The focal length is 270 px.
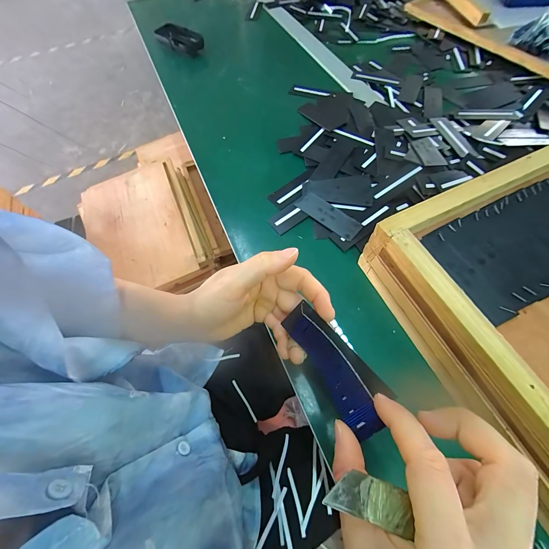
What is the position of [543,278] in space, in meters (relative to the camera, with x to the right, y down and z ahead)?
(0.227, 0.003, 0.225)

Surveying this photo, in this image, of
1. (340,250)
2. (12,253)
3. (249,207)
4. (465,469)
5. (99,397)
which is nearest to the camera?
(465,469)

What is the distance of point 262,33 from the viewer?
0.64 m

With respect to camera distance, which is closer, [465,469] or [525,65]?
[465,469]

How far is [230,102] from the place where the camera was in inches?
19.87

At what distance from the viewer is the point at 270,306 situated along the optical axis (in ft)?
0.77

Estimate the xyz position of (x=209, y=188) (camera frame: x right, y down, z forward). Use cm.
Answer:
(-9.7, -12.8, 39.6)

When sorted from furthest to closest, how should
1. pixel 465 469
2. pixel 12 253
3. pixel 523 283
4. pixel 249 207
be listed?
pixel 249 207 > pixel 523 283 > pixel 12 253 > pixel 465 469

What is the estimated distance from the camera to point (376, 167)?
38.8 centimetres

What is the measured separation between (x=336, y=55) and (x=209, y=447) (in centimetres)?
74.2

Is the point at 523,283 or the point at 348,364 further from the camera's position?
the point at 523,283

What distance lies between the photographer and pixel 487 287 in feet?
0.74

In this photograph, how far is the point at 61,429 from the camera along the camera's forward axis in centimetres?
17.0

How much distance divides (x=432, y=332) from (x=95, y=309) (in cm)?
30.0

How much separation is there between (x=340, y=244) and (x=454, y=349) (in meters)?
0.17

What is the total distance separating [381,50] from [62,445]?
2.645 feet

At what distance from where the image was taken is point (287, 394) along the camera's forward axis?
0.47 m

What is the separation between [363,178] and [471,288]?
0.21m

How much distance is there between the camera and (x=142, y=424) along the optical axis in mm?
223

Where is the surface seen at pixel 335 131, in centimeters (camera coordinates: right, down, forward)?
(9.8, -22.8, 42.6)

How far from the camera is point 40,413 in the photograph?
0.532 feet

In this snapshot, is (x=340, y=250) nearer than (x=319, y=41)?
Yes

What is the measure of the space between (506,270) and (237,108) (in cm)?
48.4
